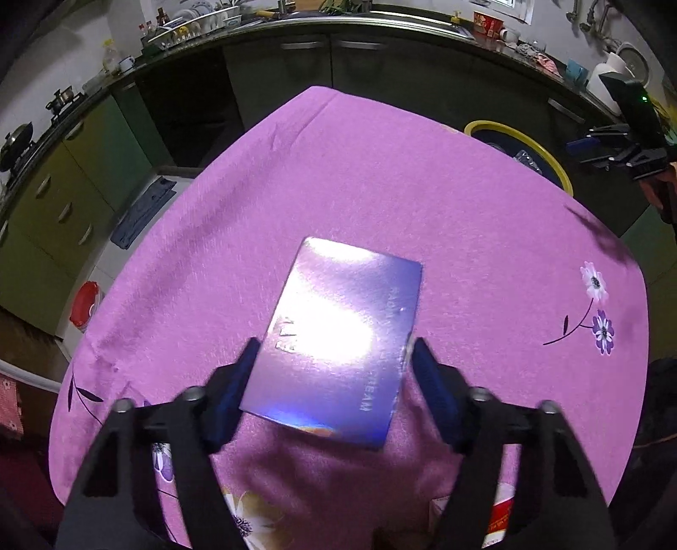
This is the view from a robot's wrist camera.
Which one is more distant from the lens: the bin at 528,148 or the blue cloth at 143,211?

The blue cloth, by depth.

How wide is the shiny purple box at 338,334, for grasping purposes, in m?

Just about 0.053 metres.

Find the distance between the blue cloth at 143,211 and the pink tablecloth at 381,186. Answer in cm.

It comes to 161.2 centimetres.

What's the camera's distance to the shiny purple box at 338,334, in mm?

I'd say 92 millimetres.

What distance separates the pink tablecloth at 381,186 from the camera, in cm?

Roughly 22.6 centimetres from the viewpoint.

